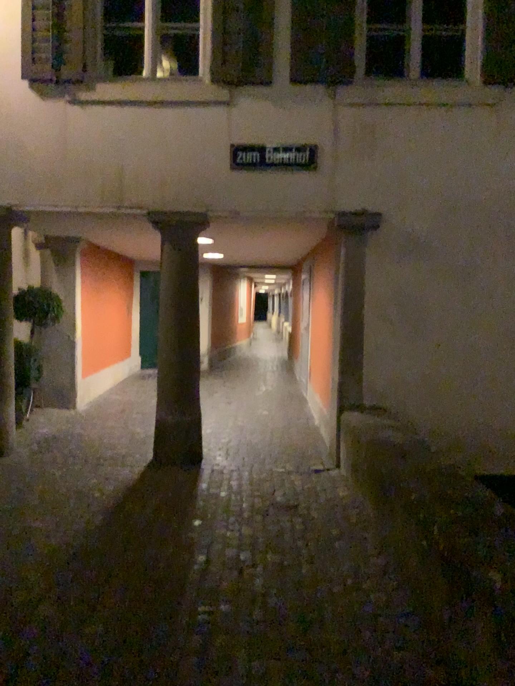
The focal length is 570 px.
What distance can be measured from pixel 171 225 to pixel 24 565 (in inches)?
115

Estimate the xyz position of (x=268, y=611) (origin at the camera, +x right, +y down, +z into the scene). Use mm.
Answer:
(59, 1375, 2824)

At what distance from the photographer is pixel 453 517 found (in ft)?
8.56

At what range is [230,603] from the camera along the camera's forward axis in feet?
9.45

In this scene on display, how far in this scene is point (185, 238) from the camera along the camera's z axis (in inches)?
195

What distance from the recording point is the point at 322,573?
3234 mm

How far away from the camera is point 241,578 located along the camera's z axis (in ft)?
10.3

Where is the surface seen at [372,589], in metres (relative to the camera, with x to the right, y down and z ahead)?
(0.63, 1.38, 3.06)

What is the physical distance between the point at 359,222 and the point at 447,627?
3.34 meters

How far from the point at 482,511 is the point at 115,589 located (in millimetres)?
1882

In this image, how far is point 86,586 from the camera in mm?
2990

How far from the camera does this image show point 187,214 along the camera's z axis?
4926 mm

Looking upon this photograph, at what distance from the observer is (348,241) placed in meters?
4.92

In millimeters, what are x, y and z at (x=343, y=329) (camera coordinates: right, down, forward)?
(764, -52, 4977)

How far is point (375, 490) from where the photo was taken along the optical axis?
3520 millimetres

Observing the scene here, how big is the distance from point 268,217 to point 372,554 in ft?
9.53

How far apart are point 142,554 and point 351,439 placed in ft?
6.60
